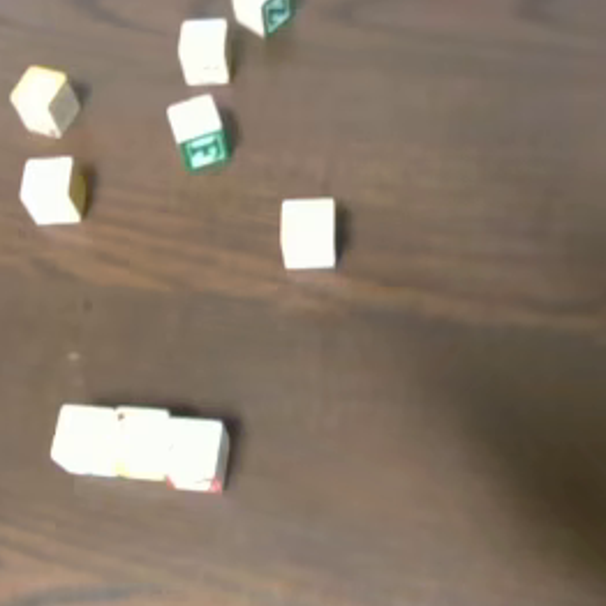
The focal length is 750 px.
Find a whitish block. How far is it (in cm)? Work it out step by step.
Pixel: (42, 98)
Endpoints: (28, 127), (63, 75)
Apparent span = √((63 − 28)² + (127 − 75)²) = 63 px
Actual span ≈ 4.2 cm
Distance from the camera = focal length × actual span / apparent span = 750 × 4.2 / 63 = 50.0 cm
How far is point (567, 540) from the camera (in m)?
0.380
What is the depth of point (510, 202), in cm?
46.1
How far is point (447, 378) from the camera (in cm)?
42.1
